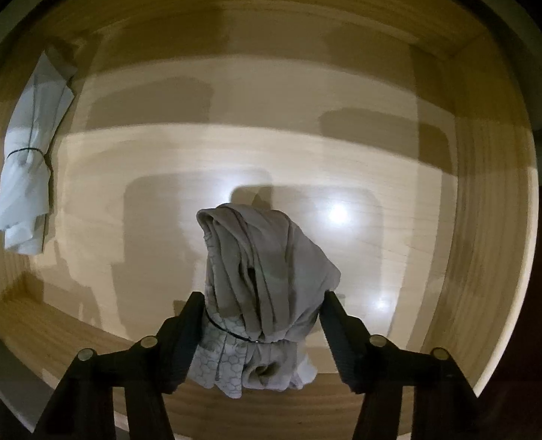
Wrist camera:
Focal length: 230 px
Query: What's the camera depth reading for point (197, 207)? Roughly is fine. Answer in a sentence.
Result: The depth is 0.13 m.
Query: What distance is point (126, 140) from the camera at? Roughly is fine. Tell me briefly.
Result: 0.13 m or so.
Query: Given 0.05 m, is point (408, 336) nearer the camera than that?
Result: nope
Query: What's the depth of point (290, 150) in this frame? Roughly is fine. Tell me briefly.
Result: About 0.13 m.
